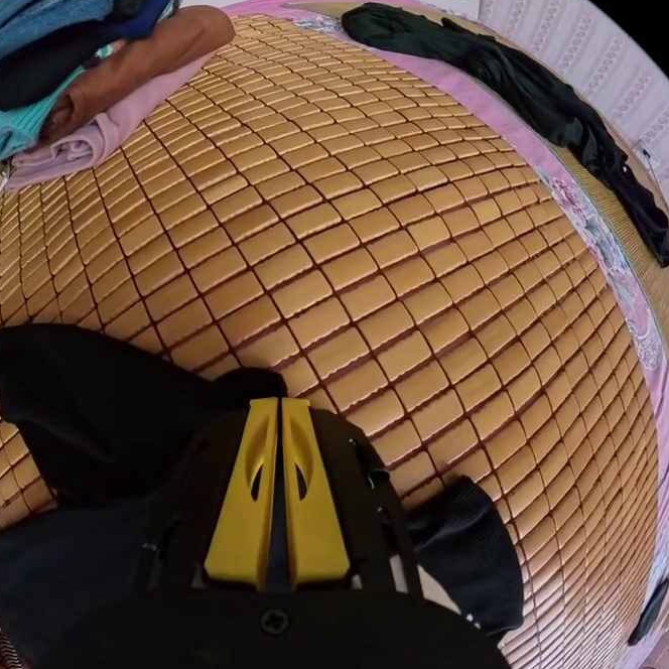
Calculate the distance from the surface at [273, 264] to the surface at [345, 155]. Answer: around 0.154m
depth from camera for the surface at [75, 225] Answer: around 0.223m
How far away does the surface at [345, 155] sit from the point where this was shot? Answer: around 0.277m
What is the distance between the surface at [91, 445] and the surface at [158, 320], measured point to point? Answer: around 0.119m
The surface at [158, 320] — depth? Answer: around 0.203m
